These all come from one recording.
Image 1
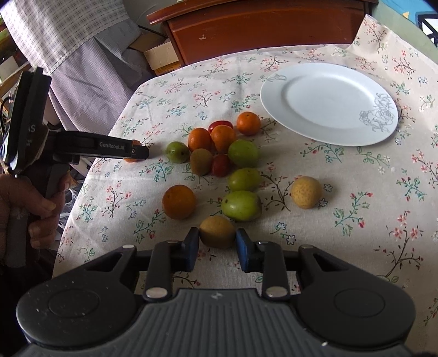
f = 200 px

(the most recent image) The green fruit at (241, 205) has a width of 3.6 centimeters.
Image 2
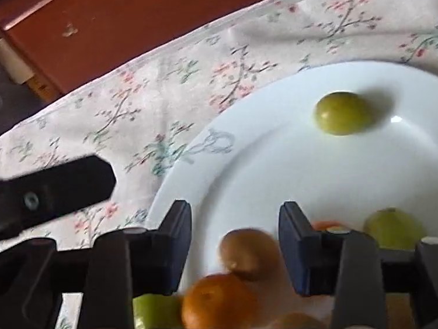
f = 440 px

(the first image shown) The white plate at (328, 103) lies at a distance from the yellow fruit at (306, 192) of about 16.3 centimeters.
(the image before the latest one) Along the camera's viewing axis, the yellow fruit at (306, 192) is 15.8 centimeters out.
